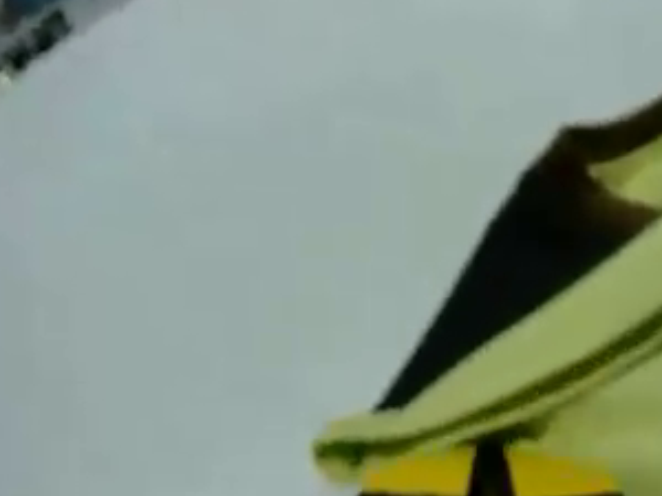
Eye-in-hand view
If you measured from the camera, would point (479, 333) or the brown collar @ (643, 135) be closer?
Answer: Point (479, 333).
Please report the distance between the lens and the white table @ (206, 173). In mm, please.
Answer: 273 millimeters.
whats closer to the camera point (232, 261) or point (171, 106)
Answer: Point (232, 261).
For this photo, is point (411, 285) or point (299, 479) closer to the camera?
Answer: Point (299, 479).
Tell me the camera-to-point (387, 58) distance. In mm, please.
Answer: 300 millimeters.
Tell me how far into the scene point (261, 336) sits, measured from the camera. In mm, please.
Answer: 186 millimeters.
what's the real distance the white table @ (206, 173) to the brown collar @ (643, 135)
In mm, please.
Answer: 235 millimeters.
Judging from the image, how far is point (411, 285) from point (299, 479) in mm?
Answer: 84 millimeters.
